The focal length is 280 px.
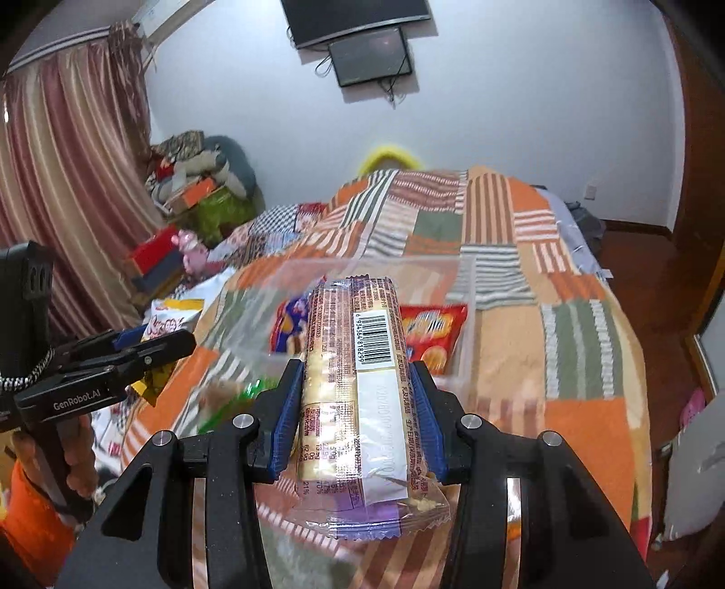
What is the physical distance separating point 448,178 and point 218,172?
1455 mm

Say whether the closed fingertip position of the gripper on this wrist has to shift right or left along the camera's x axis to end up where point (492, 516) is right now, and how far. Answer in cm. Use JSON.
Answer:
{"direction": "right", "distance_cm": 2.9}

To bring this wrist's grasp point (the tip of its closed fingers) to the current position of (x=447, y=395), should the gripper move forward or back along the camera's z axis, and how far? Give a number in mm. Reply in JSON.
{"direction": "back", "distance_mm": 37}

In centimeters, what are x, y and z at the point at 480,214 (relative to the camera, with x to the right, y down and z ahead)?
(29.7, -20.4, 59.6)

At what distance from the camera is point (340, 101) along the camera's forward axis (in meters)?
1.276

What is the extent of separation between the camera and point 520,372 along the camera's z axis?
23.9 cm

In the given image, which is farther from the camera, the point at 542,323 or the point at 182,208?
the point at 182,208

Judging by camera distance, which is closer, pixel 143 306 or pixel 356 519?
pixel 356 519

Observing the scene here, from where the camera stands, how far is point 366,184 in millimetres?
784

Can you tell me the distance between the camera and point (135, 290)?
1.050 metres

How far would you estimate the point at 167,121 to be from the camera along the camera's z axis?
1475 millimetres

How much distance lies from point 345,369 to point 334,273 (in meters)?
0.279

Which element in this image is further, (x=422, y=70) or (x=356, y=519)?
(x=422, y=70)

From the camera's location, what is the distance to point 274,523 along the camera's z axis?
17.5 centimetres

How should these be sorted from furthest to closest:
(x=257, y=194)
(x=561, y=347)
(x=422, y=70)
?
(x=257, y=194), (x=422, y=70), (x=561, y=347)

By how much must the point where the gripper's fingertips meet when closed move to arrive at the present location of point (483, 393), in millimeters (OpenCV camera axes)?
(124, 54, 113)

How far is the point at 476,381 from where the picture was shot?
252mm

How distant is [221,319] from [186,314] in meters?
0.323

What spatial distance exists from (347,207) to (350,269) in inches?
14.61

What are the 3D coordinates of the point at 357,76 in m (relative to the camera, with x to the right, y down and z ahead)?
(0.016, -1.150, 1.095)

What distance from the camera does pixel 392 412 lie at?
90 mm

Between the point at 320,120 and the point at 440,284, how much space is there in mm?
1459

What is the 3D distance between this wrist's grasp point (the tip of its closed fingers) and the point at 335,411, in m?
0.039

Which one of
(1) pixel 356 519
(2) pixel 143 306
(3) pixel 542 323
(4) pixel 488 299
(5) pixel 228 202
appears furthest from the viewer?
(5) pixel 228 202

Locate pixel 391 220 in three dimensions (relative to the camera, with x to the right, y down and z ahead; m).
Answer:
(0.085, -0.185, 0.621)

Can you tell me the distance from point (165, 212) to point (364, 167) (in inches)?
52.60

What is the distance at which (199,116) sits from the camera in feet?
4.721
